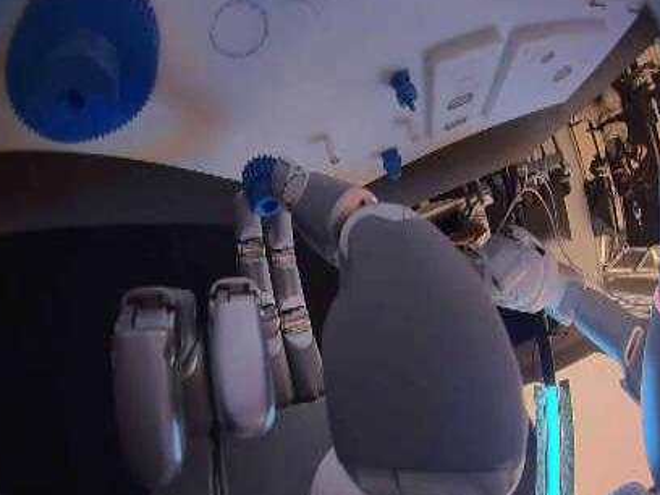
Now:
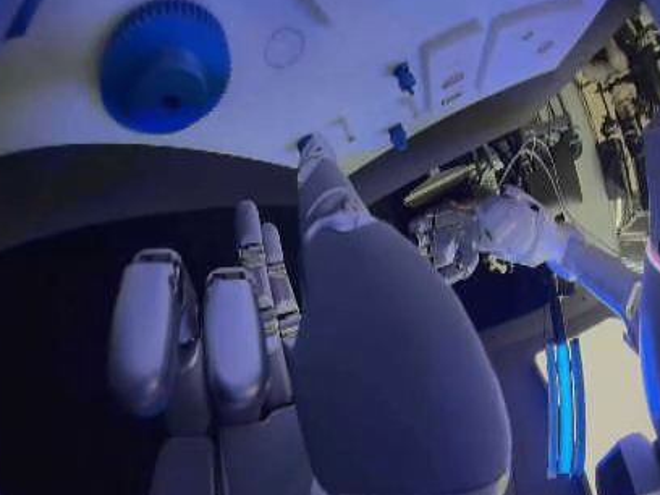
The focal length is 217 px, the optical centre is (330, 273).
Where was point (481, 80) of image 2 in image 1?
[490, 104]
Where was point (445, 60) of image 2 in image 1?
[454, 74]
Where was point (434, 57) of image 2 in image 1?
[441, 68]
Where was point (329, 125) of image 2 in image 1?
[307, 141]
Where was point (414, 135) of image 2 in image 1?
[410, 162]
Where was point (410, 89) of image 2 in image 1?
[410, 104]
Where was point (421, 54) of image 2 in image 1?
[426, 62]
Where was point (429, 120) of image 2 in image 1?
[429, 147]
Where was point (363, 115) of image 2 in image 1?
[351, 134]
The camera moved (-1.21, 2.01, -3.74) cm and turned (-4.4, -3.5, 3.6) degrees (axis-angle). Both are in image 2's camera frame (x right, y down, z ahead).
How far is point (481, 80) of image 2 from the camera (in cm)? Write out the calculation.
In image 1: (490, 104)
Lens distortion: too large to triangulate
Estimated depth ≈ 17.7 cm
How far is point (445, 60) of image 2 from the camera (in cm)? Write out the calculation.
In image 1: (454, 74)
Lens distortion: too large to triangulate
Estimated depth ≈ 13.7 cm
